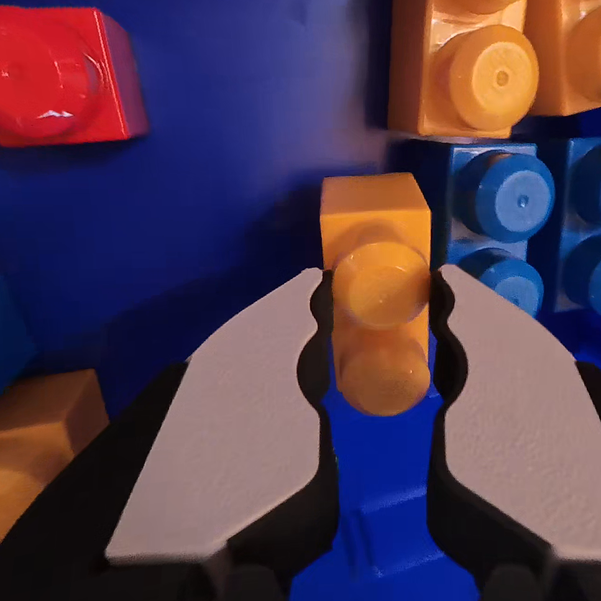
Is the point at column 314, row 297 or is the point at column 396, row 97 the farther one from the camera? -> point at column 396, row 97
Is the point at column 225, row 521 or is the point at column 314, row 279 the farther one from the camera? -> point at column 314, row 279
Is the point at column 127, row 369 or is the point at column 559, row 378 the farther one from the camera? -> point at column 127, row 369
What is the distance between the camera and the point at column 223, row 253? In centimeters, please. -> 19.7
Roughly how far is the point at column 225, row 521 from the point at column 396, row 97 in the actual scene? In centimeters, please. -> 14.8
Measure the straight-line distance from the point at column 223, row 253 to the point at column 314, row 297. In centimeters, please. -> 8.9
